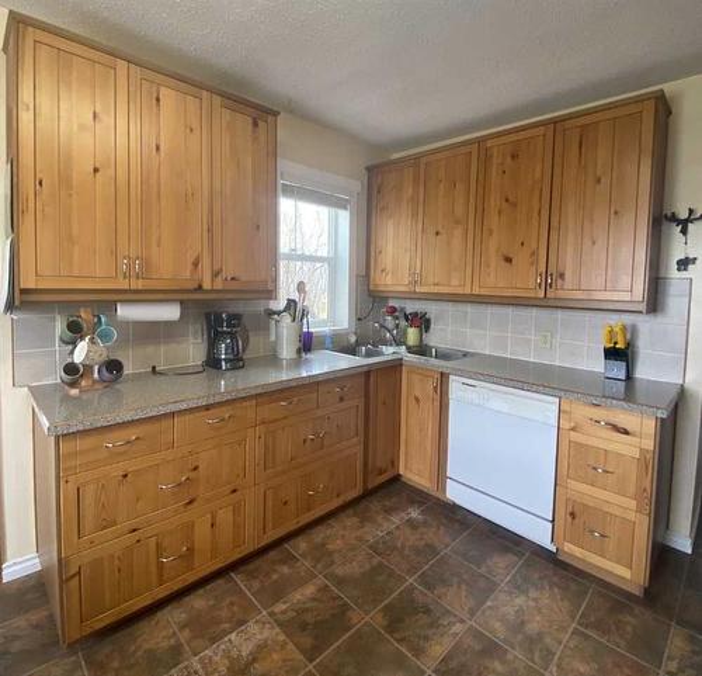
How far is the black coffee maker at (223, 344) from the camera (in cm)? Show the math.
Edges: (226, 311), (226, 370)
Real size: about 31.0 cm
Size in the image = 370 - 311 = 59 px
Focal length: about 440 px
Depth = focal length * real size / size in the image = 440 * 31.0 / 59 = 231.2 cm
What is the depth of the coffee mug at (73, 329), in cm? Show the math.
Edges: (72, 315), (72, 346)
Real size: about 13.3 cm
Size in the image = 346 - 315 = 31 px
Depth = focal length * real size / size in the image = 440 * 13.3 / 31 = 188.8 cm
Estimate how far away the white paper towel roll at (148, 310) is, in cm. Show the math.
Edges: (116, 312), (181, 312)
Real size: about 29.5 cm
Size in the image = 181 - 116 = 65 px
Depth = focal length * real size / size in the image = 440 * 29.5 / 65 = 199.7 cm
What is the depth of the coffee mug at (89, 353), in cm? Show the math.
Edges: (71, 354), (108, 354)
Real size: about 15.1 cm
Size in the image = 108 - 71 = 37 px
Depth = focal length * real size / size in the image = 440 * 15.1 / 37 = 179.6 cm
